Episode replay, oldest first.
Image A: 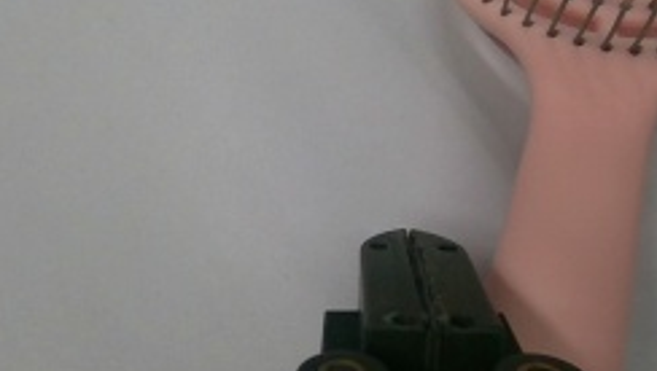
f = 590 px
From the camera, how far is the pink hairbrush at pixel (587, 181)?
The range from the camera to the pink hairbrush at pixel (587, 181) is 95 millimeters.
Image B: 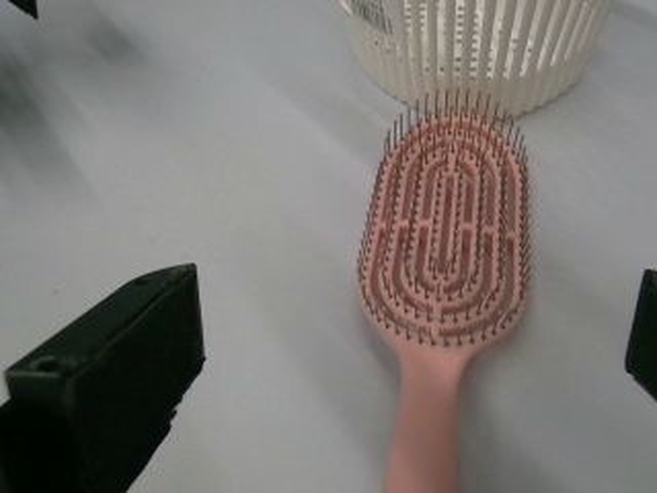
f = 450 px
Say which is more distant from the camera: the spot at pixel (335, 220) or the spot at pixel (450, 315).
Comparing the spot at pixel (335, 220) with the spot at pixel (450, 315), the object at greater depth is the spot at pixel (335, 220).
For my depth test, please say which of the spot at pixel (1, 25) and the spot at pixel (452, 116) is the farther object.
Comparing the spot at pixel (452, 116) and the spot at pixel (1, 25), the more distant object is the spot at pixel (1, 25).
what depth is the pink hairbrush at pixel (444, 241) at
The z-distance from the camera to the pink hairbrush at pixel (444, 241) is 193 millimeters.
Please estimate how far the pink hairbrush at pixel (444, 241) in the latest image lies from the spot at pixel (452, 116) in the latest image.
The distance separating the pink hairbrush at pixel (444, 241) in the latest image and the spot at pixel (452, 116) in the latest image is roughly 66 millimeters.
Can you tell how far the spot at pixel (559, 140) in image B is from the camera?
The spot at pixel (559, 140) in image B sits 218 millimeters from the camera.
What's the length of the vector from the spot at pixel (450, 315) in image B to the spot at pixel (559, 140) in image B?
In the real scene, the spot at pixel (450, 315) in image B and the spot at pixel (559, 140) in image B are separated by 119 millimeters, point to point.
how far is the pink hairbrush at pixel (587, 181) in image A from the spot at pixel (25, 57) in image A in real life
The pink hairbrush at pixel (587, 181) in image A lies at a distance from the spot at pixel (25, 57) in image A of about 131 millimeters.
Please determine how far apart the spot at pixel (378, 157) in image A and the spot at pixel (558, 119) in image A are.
Straight-line distance, the spot at pixel (378, 157) in image A to the spot at pixel (558, 119) in image A: 40 millimeters.
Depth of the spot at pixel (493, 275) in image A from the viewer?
Looking through the camera, the spot at pixel (493, 275) in image A is about 87 millimeters away.
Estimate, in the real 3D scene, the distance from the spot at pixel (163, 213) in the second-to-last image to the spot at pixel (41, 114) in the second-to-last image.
The distance separating the spot at pixel (163, 213) in the second-to-last image and the spot at pixel (41, 114) in the second-to-last image is roughly 41 millimeters.
